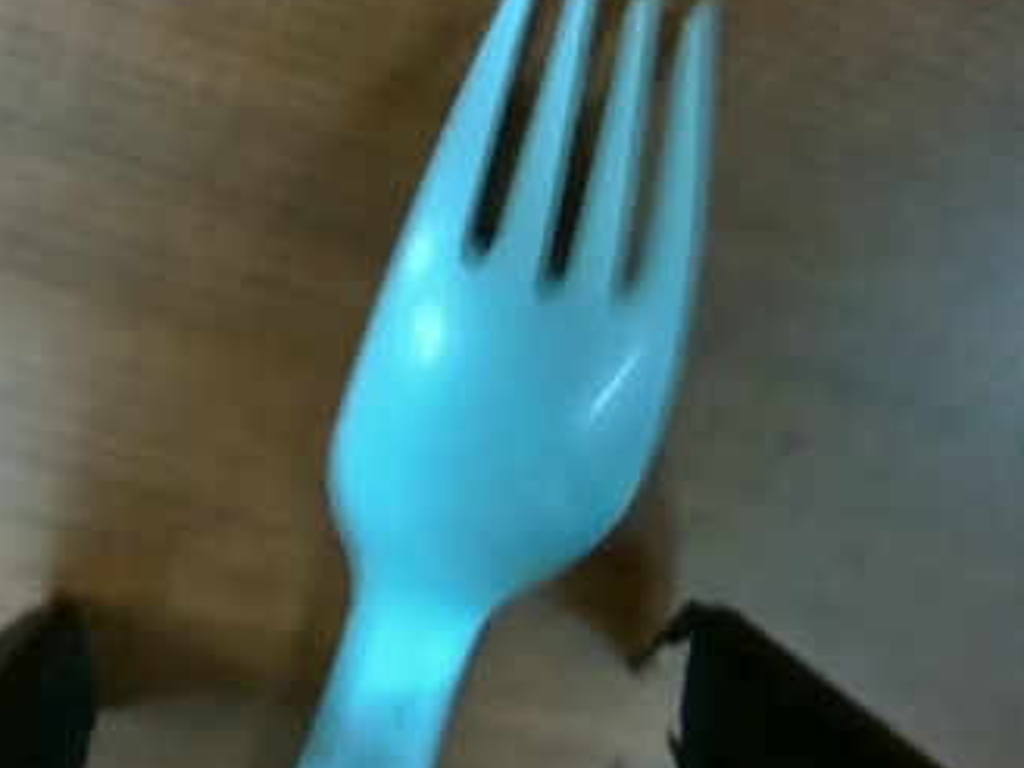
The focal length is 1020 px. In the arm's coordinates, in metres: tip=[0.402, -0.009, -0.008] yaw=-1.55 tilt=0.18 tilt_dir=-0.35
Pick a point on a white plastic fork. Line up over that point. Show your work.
White plastic fork: pixel (519, 366)
Where the gripper would land: (382, 654)
Error right in the image ~ 0.010 m
Error up in the image ~ 0.032 m
Image right, in the arm's axes = (cos(yaw), sin(yaw)) = (cos(-1.55), sin(-1.55)) = (0.021, -1.000)
Image up, in the arm's axes = (-sin(yaw), cos(yaw)) = (1.000, 0.021)
Move = error right * image right + error up * image up = 0.010 * (0.021, -1.000) + 0.032 * (1.000, 0.021) = (0.032, -0.009) m
Target = tip + move = (0.402, -0.009) + (0.032, -0.009) = (0.434, -0.018) m
Distance to move = sqrt(0.032**2 + (-0.009)**2) = 0.033 m
Lined up already (within 0.02 m)? 0.033 >= 0.02, so no
